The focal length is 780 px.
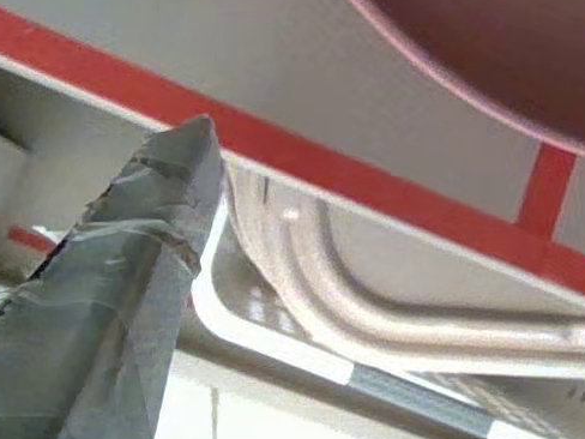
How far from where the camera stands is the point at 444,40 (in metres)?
0.156

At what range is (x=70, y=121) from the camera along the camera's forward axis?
22.24 inches

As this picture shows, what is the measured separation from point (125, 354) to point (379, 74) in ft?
0.312

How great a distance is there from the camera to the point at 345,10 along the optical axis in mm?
170

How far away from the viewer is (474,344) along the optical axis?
26.5 cm

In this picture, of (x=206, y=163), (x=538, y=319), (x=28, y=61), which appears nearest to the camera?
(x=206, y=163)

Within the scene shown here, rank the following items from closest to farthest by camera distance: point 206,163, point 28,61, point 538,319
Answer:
1. point 206,163
2. point 28,61
3. point 538,319

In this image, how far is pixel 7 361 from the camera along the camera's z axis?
0.295 ft

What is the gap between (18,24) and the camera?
169 mm

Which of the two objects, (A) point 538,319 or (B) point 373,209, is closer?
(B) point 373,209

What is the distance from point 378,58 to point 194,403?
1.669 ft

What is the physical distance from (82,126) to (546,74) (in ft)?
1.472

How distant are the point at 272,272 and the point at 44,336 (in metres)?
0.183

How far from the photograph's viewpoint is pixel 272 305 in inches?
15.17

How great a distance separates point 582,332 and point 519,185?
11.3cm

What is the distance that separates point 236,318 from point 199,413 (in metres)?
0.285

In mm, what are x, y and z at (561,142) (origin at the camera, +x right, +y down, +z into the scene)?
(53, -15, 146)

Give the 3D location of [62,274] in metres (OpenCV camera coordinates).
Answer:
(-0.027, 0.007, 0.101)

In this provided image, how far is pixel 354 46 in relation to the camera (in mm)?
170

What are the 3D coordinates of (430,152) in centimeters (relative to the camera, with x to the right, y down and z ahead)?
(3.1, -1.5, 17.1)

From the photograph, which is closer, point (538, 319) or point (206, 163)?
point (206, 163)

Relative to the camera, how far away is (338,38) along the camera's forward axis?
0.170m

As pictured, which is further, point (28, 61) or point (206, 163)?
point (28, 61)
